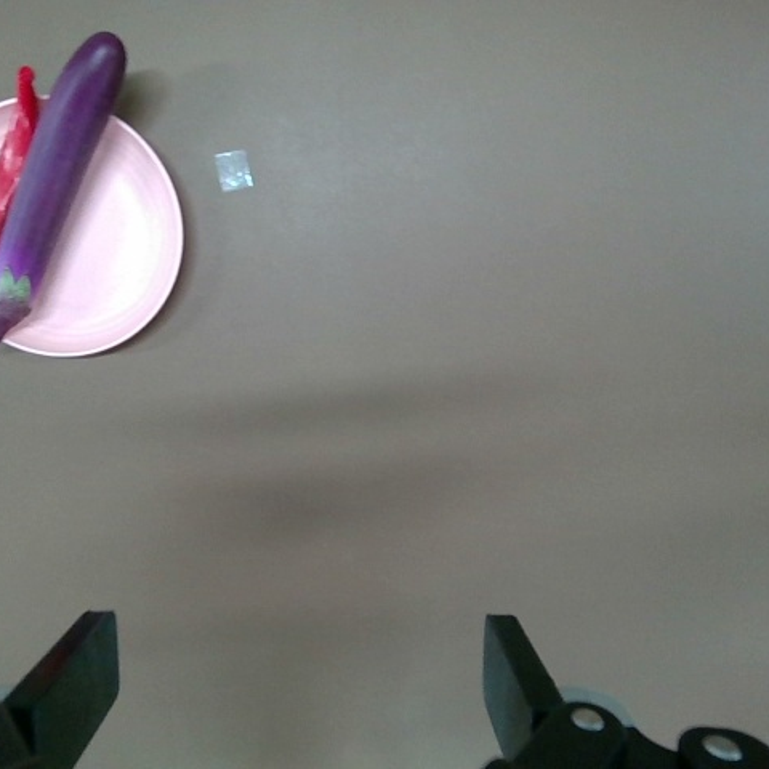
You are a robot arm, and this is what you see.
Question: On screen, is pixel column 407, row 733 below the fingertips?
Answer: Yes.

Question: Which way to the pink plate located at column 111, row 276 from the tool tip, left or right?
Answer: Pretty sure it's left.

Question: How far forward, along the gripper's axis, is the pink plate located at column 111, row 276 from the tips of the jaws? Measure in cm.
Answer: 35.8 cm.

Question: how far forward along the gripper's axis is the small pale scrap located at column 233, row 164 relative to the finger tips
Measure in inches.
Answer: Around 14.0 in forward.

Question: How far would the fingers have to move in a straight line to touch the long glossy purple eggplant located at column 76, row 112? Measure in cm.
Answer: About 42.0 cm from the long glossy purple eggplant located at column 76, row 112.

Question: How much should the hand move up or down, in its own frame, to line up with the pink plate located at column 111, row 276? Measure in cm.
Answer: The up/down move of the end effector in its own frame that lines it up with the pink plate located at column 111, row 276 is 12.6 cm up.

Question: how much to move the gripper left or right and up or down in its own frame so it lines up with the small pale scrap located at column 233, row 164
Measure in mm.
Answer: To line the gripper up with the small pale scrap located at column 233, row 164 in its own frame, it should move 79 mm left and 215 mm up.

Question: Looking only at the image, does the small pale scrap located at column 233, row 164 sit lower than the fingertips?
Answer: No.

